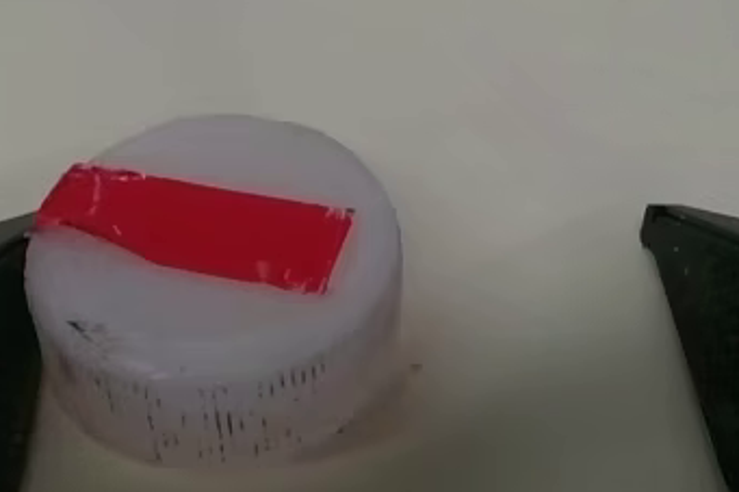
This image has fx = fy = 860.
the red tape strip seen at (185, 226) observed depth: 8.2 cm
